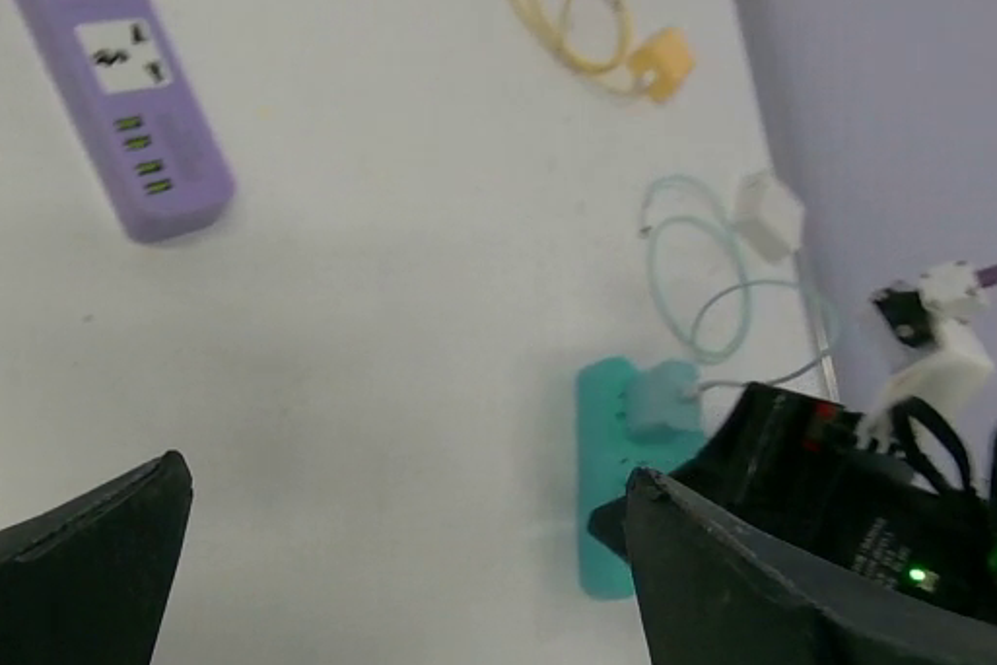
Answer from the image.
open gripper how much for the white adapter at <770, 214>? Answer in m. Digits only. 0.070
distance from camera to the teal power strip at <636, 419>? Answer in m. Digits only. 0.466
